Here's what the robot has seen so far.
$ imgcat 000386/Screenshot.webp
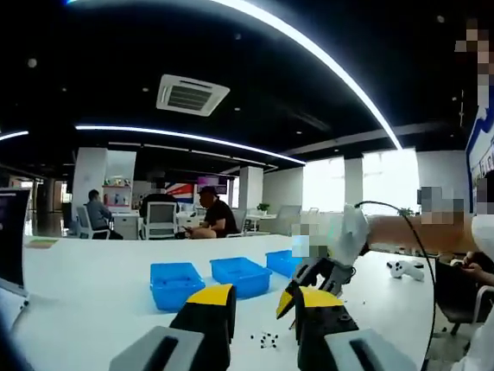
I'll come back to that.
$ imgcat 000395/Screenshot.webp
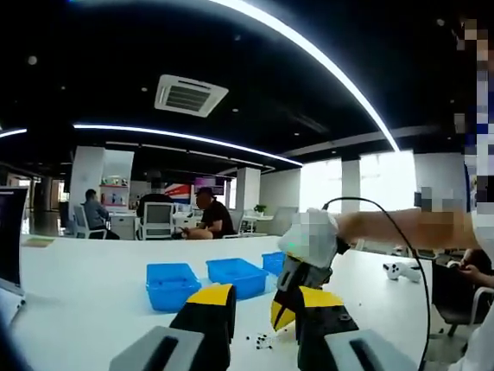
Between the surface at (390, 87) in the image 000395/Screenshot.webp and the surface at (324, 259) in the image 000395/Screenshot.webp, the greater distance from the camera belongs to the surface at (390, 87) in the image 000395/Screenshot.webp.
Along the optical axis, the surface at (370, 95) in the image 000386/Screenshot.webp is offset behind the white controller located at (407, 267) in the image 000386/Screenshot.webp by 1.74 meters.
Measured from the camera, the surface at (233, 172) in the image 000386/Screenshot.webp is 6.10 meters away.
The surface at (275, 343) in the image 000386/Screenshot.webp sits 0.21 meters from the camera.
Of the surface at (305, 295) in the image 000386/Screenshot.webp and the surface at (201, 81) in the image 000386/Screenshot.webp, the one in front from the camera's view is the surface at (305, 295) in the image 000386/Screenshot.webp.
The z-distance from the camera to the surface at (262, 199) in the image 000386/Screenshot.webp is 6.06 meters.
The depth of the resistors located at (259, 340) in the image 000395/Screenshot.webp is 0.22 meters.
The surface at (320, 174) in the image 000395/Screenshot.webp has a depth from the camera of 5.13 meters.
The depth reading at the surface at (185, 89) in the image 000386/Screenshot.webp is 2.12 meters.
